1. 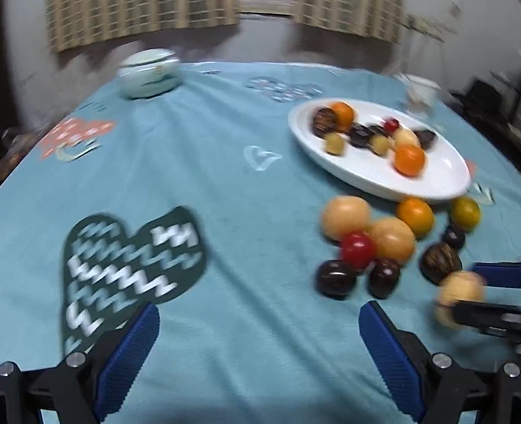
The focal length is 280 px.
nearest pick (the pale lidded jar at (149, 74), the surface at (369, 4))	The pale lidded jar at (149, 74).
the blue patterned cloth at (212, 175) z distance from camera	301 millimetres.
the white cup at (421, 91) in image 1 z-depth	450 millimetres.
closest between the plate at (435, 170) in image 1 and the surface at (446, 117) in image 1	The plate at (435, 170) in image 1.
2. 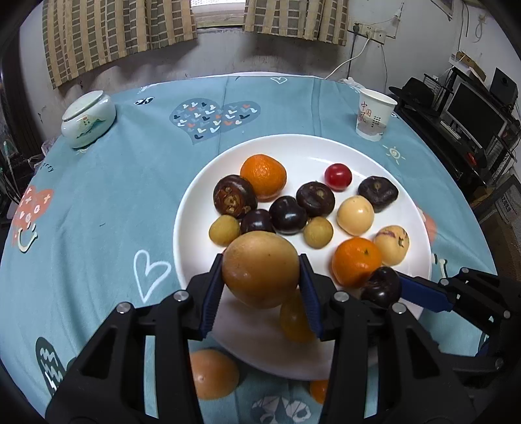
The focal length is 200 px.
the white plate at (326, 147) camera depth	240 millimetres.
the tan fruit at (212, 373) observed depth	98 millimetres.
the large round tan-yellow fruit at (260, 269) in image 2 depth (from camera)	96 millimetres.
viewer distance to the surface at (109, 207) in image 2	197 millimetres.
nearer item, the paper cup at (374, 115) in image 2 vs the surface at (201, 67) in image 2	The paper cup at (374, 115) in image 2.
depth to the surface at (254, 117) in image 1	415 millimetres.
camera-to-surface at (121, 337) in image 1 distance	80 millimetres.
